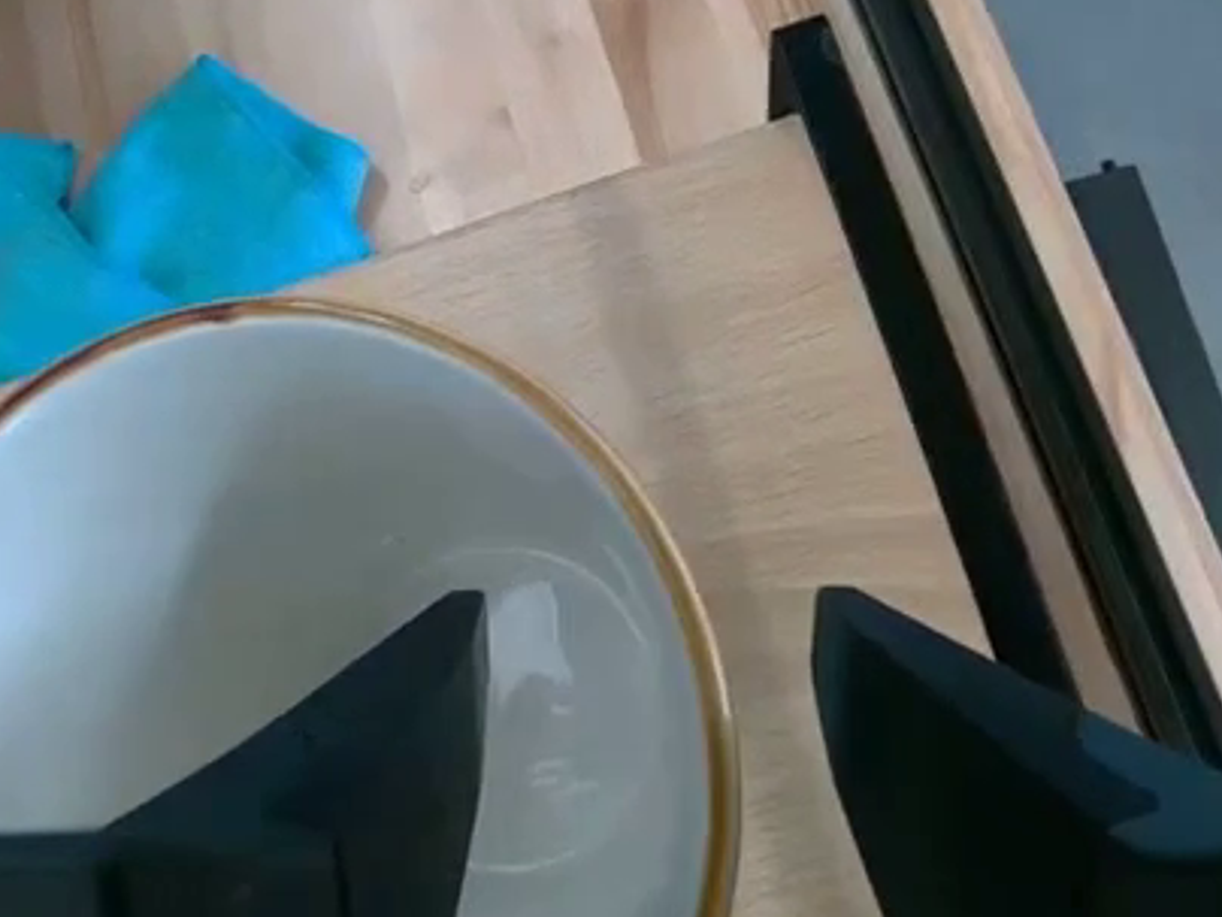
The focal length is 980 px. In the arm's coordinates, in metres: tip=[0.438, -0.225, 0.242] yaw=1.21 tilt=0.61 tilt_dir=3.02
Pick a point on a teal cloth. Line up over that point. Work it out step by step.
Teal cloth: pixel (210, 216)
Where the gripper would land: (712, 677)
Offset right in the image ≈ -0.188 m
Offset up in the image ≈ 0.176 m
Image right, in the arm's axes = (cos(yaw), sin(yaw)) = (cos(1.21), sin(1.21)) = (0.353, 0.936)
Image up, in the arm's axes = (-sin(yaw), cos(yaw)) = (-0.936, 0.353)
Move = offset right · image right + offset up · image up = -0.188 · (0.353, 0.936) + 0.176 · (-0.936, 0.353) = (-0.231, -0.114) m
Goal = tip + move = (0.438, -0.225) + (-0.231, -0.114) = (0.207, -0.339) m
Distance to move = √((-0.231)² + (-0.114)²) = 0.258 m
Lined up to begin with (within 0.02 m)? 0.258 ≥ 0.02, so no
